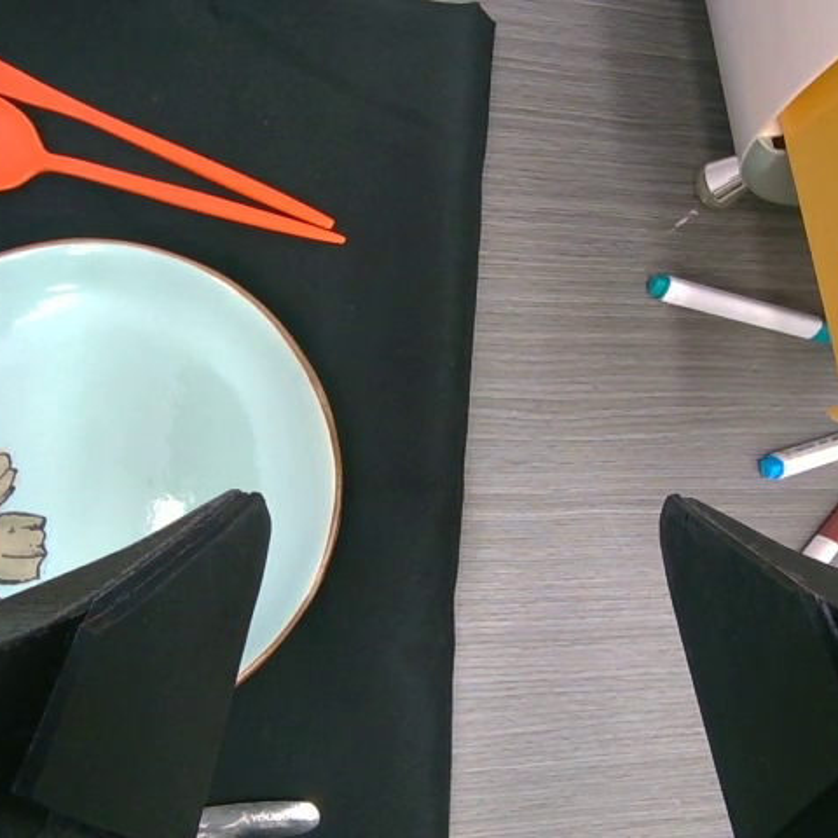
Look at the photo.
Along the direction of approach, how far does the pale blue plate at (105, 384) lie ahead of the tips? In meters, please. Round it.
0.12
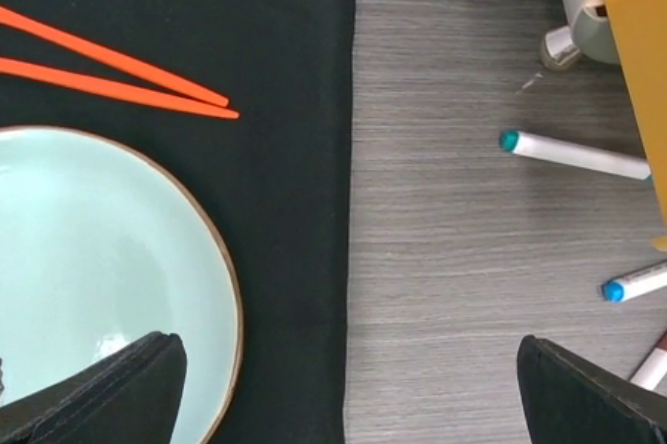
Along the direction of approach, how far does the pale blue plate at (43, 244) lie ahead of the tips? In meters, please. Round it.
0.12
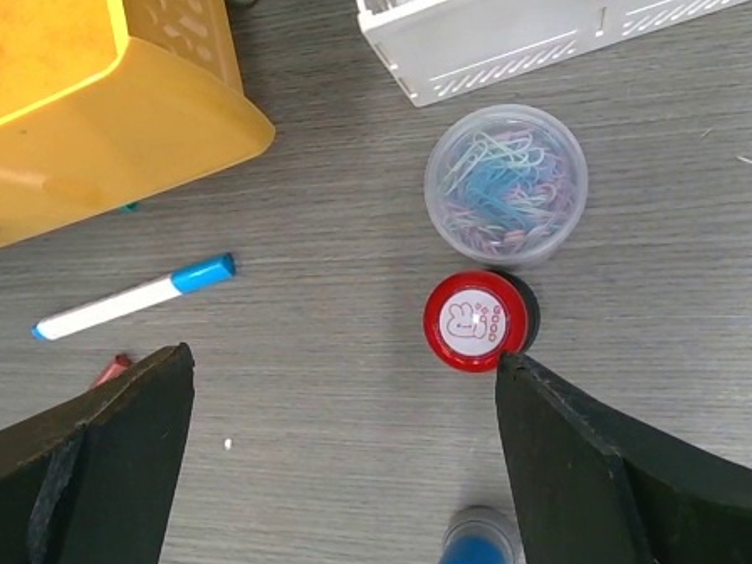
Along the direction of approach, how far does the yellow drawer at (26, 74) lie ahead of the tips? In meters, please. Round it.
0.14
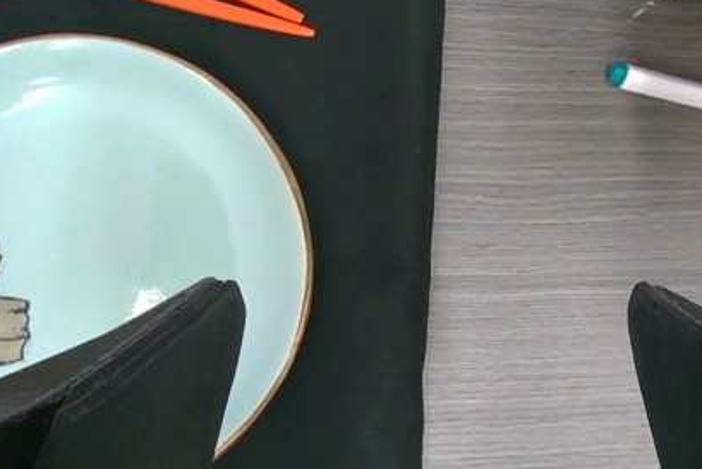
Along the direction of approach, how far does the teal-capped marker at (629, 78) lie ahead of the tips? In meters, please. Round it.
0.19
